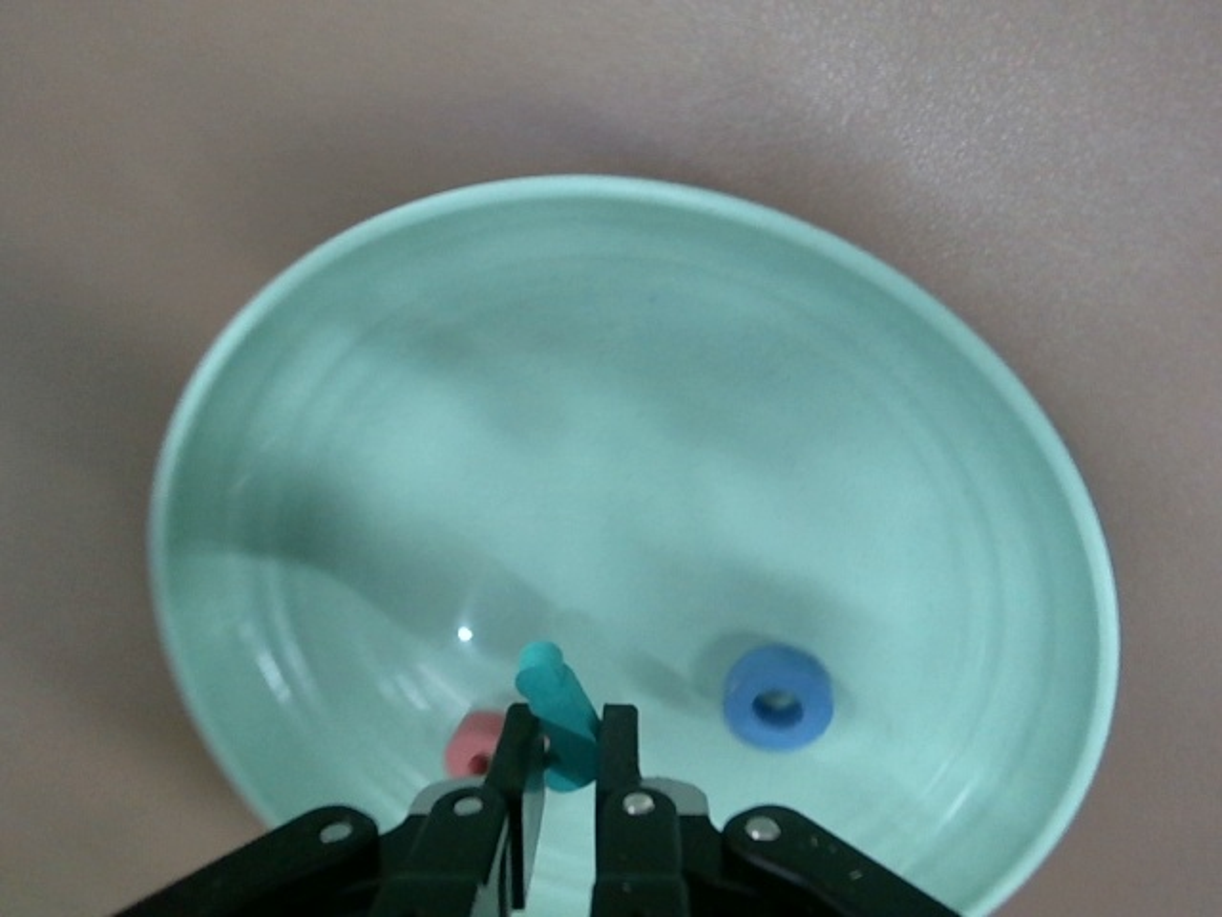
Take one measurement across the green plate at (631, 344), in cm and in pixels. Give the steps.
Real span: about 18.3 cm
Opposite edges: (158, 463), (1114, 589)
Apparent span = sqrt((1114 - 158)^2 + (589 - 463)^2) = 964 px
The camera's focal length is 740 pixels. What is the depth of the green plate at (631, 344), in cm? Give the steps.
Distance = focal length * real span / apparent span = 740 * 18.3 / 964 = 14.0 cm
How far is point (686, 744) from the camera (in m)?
0.182
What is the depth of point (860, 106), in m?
0.131
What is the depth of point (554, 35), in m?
0.134
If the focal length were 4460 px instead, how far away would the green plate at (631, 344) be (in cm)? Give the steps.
Distance = focal length * real span / apparent span = 4460 * 18.3 / 964 = 84.7 cm
